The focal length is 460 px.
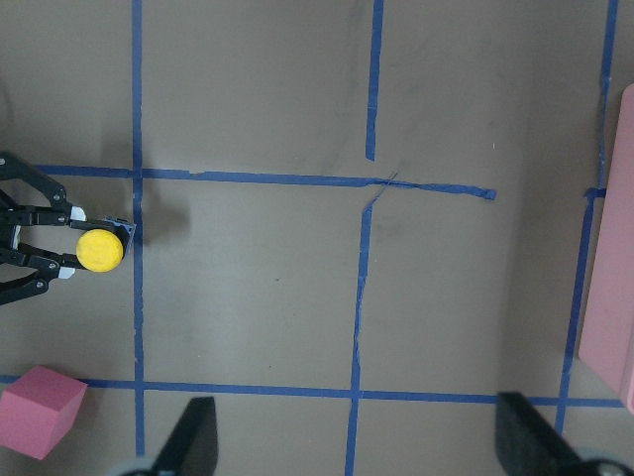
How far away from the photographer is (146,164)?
48.1cm

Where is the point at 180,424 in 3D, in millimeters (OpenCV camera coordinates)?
(-38, 51, 127)

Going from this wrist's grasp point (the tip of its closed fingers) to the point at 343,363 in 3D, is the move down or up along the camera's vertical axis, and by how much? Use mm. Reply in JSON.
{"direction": "down", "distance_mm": 81}

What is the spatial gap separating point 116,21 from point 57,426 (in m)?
0.417

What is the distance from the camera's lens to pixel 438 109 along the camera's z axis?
47.4cm

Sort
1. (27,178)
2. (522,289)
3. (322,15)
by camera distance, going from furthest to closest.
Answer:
(522,289) > (322,15) > (27,178)

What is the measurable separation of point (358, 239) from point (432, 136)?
13.2 cm

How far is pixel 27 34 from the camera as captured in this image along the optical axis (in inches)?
18.18

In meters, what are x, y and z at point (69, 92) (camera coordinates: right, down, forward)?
(-0.255, -0.151, 0.470)

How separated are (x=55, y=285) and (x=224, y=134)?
0.249m

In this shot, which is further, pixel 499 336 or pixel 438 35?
pixel 499 336

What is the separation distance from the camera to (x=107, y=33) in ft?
1.514

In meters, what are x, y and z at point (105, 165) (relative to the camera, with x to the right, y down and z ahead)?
(-0.223, -0.078, 0.481)

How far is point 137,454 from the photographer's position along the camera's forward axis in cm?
53.3

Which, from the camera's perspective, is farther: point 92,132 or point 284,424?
point 284,424

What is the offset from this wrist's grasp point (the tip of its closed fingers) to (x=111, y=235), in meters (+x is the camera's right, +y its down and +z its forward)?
(-0.196, -0.061, 0.248)

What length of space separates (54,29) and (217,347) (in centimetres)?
37.0

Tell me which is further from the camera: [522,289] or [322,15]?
[522,289]

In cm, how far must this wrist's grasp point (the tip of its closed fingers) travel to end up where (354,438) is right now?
40.8

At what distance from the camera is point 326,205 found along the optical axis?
1.603 ft

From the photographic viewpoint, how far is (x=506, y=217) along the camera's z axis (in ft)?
1.608

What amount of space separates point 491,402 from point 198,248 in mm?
371

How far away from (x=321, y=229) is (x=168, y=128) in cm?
19.0

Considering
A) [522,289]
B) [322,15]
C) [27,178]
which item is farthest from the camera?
[522,289]

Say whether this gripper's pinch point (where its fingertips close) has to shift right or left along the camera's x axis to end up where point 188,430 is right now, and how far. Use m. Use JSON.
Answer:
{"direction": "left", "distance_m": 0.047}

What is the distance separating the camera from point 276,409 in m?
0.524

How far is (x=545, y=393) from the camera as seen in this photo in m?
0.520
